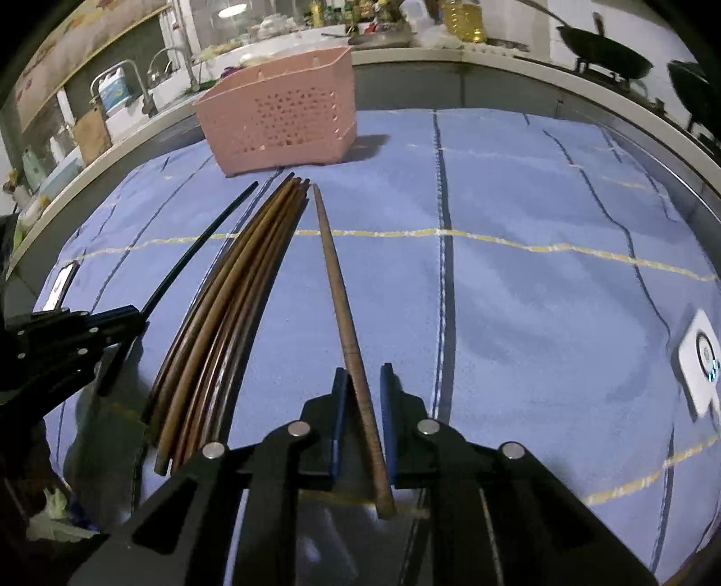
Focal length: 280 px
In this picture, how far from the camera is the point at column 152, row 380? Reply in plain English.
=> The camera sees the point at column 152, row 380 at a depth of 5.4 inches.
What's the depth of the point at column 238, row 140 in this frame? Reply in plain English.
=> Seen from the camera, the point at column 238, row 140 lies at a depth of 9.2 inches.
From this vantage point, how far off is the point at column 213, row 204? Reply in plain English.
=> From where the picture was taken, the point at column 213, row 204 is about 9.4 inches away.
